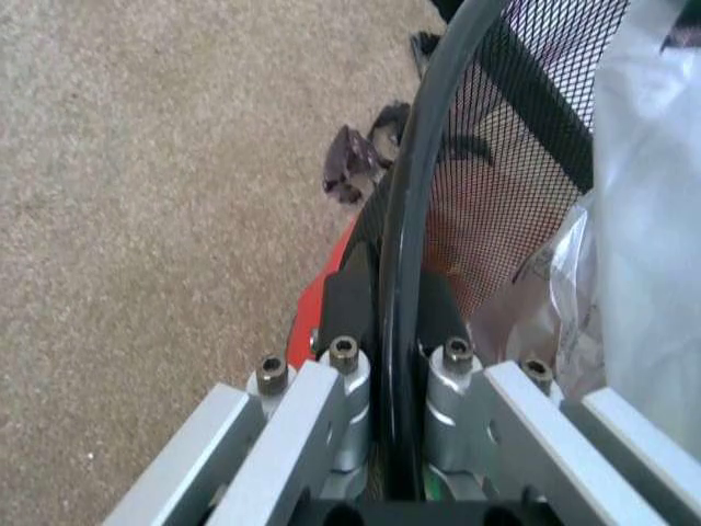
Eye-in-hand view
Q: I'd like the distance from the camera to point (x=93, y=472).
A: 9.9 in.
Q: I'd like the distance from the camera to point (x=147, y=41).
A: 12.1 in.
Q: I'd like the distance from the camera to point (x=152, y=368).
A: 10.8 in.
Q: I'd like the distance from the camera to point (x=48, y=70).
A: 10.9 in.
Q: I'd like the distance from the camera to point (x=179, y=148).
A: 12.0 in.
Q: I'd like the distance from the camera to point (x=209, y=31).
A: 13.0 in.
